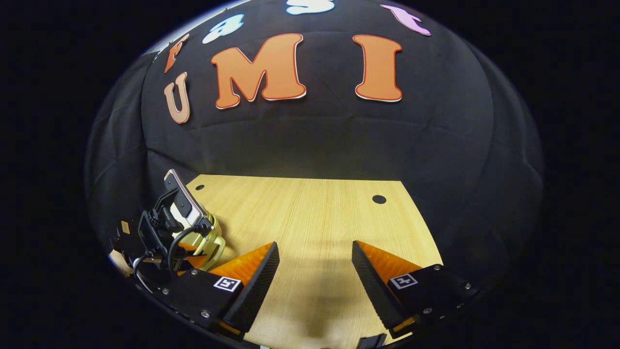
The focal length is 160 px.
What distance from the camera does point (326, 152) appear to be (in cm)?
58.0

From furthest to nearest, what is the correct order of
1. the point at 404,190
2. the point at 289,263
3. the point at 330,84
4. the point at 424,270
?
1. the point at 404,190
2. the point at 330,84
3. the point at 289,263
4. the point at 424,270

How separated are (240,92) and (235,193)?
0.455 meters

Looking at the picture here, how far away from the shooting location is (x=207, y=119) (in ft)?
1.681

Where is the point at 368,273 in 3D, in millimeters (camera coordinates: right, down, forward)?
(44, 81, 92)

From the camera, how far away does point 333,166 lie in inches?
24.40

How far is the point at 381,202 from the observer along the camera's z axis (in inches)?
20.07

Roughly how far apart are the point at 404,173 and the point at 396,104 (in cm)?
33.8

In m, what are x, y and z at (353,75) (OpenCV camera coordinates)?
(0.134, -0.367, 0.371)

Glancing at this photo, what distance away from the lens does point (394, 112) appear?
43.3cm

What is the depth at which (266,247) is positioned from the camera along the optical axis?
14.3 centimetres

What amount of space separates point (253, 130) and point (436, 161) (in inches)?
30.61

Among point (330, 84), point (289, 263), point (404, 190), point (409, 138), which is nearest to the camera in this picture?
point (289, 263)

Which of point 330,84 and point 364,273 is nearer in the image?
point 364,273

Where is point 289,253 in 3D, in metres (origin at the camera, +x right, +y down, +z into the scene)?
(-0.054, 0.215, 0.355)

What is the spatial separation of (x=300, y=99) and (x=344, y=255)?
536 millimetres

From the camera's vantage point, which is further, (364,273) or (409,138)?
(409,138)

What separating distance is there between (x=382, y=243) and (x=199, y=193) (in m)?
0.774

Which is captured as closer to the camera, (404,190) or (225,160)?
(404,190)

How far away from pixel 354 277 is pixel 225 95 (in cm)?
75.5

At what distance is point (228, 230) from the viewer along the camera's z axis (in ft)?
1.375

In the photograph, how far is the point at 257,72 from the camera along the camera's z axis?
0.381 meters

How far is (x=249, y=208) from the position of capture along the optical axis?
20.19 inches
